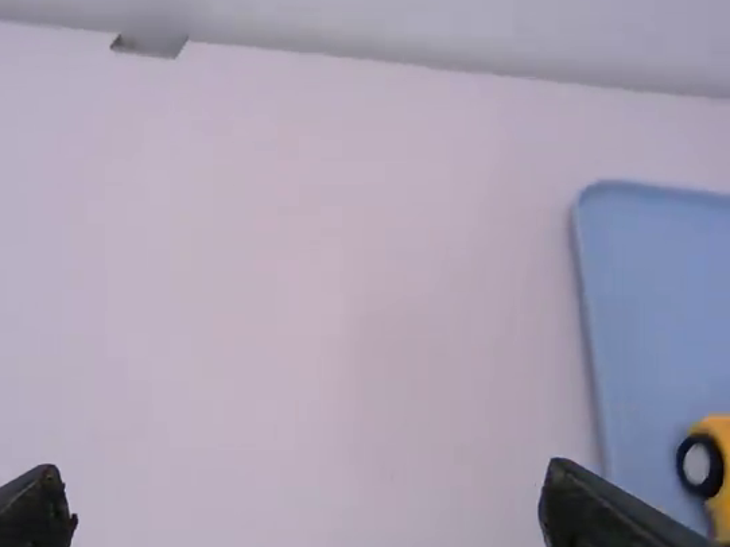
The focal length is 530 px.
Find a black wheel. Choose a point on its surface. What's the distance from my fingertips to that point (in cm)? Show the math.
Where the fingertips would meet: at (304, 492), depth ≈ 9.5 cm
Black wheel: at (698, 457), depth ≈ 24.2 cm
Forward = object depth − fingertip depth = 24.2 − 9.5 = 14.7 cm
Right of the fingertips ≈ 18.4 cm
Down from the fingertips ≈ 3.9 cm
Straight-line distance = √(forward² + right² + down²) = √(14.7² + 18.4² + 3.9²) = 23.9 cm
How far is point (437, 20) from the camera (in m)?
0.453
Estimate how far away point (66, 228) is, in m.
0.343
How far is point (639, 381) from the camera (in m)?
0.279
